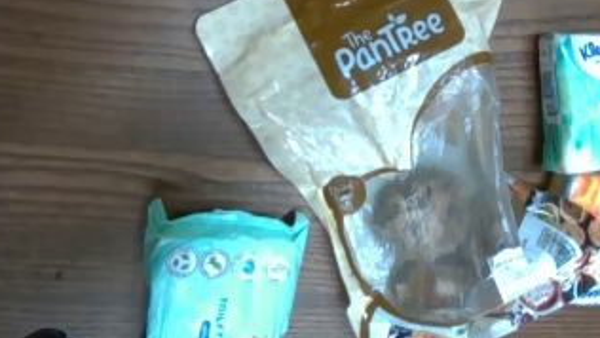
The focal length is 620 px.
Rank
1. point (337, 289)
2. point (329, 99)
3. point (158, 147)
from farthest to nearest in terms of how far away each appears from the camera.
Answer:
point (337, 289) > point (158, 147) > point (329, 99)

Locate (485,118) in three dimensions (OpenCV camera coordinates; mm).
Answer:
(90, -24, 292)

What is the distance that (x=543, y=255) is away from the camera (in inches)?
11.65

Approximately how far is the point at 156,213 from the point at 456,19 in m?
0.169

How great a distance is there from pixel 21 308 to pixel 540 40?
29.4 centimetres

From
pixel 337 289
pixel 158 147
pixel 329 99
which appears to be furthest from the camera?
pixel 337 289

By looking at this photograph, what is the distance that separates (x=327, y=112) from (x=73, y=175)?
0.404ft

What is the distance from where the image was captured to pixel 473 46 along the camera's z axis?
11.12 inches

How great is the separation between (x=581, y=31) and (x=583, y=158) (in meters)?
0.078

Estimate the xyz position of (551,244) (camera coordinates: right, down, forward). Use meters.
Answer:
(0.127, 0.038, 0.299)

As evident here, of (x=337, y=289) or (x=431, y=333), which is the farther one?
(x=337, y=289)

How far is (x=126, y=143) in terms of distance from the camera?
1.004 feet

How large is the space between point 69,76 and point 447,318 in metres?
0.217

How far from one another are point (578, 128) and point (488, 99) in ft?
0.190

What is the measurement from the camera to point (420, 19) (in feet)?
0.922

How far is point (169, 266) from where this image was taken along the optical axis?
11.64 inches

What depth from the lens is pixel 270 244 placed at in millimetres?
308

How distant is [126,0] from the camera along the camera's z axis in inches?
11.59

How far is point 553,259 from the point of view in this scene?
29.8 centimetres

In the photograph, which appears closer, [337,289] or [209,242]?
[209,242]

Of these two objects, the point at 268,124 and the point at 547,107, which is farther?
the point at 547,107

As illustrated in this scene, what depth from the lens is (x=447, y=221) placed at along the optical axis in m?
0.305

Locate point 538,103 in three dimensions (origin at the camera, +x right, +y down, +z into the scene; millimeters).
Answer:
(136, -37, 337)
